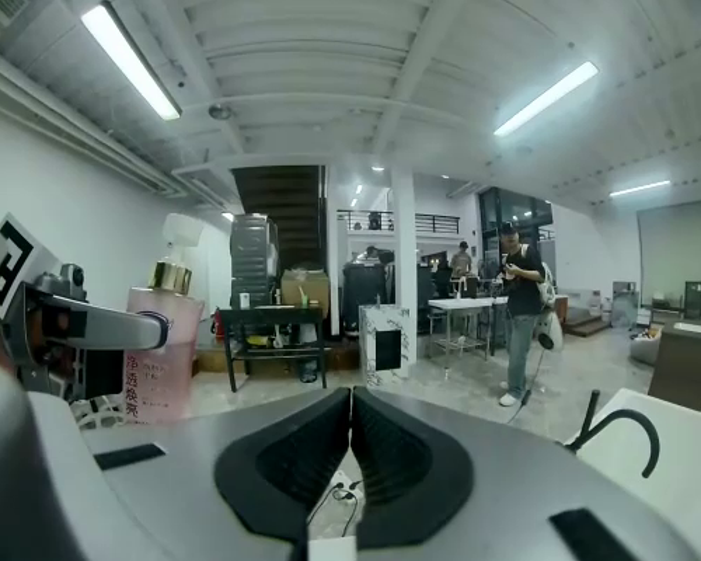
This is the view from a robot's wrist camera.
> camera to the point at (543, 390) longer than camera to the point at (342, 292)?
no
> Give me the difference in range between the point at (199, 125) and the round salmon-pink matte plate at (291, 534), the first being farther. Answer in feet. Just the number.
no round salmon-pink matte plate in view
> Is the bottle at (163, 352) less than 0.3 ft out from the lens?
no
